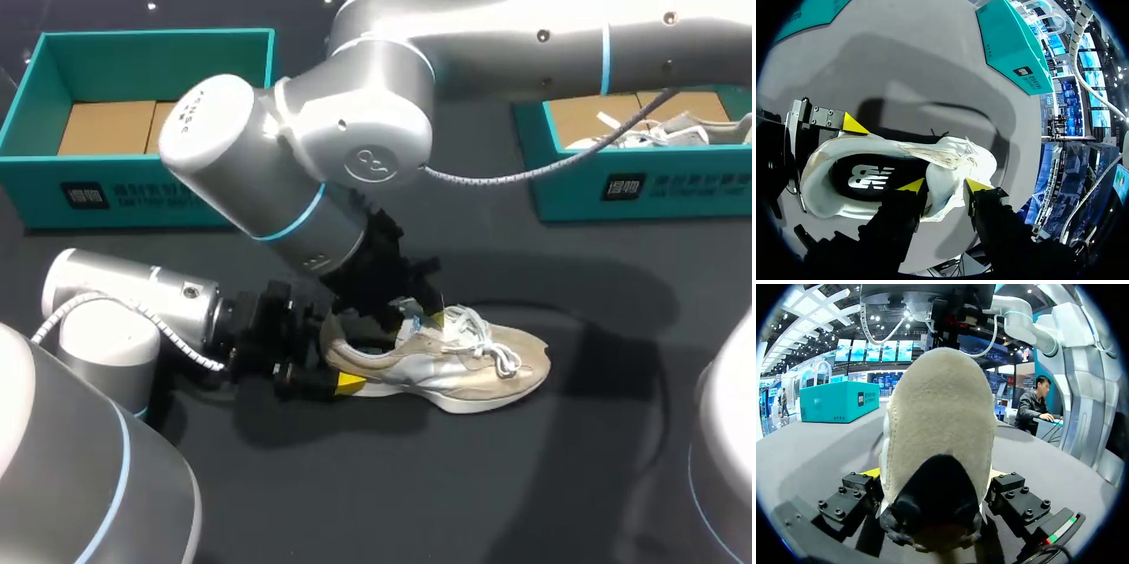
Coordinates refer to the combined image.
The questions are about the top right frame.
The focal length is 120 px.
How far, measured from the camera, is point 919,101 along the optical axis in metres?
0.196

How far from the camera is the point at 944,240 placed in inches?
8.89

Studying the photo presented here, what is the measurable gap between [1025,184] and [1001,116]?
0.417 m

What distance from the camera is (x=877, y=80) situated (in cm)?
15.7

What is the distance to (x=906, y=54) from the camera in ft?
0.584

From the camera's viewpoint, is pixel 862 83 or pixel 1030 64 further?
pixel 1030 64

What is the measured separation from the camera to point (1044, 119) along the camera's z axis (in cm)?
358.6

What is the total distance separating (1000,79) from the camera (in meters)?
0.333

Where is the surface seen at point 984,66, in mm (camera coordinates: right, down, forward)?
(107, -187, 290)

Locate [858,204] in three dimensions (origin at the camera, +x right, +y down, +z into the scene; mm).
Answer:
(-106, 85, 105)

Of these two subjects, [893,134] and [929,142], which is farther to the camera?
[929,142]

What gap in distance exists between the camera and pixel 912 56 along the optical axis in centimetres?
18.5

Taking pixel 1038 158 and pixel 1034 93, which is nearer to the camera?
pixel 1034 93

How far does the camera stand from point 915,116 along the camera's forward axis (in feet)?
0.636

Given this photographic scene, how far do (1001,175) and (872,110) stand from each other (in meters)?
0.370

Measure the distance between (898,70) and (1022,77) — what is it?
388 millimetres

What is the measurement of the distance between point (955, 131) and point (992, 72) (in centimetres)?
22.2

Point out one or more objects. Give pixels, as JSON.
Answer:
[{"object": "floppy tongue", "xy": [954, 154]}]
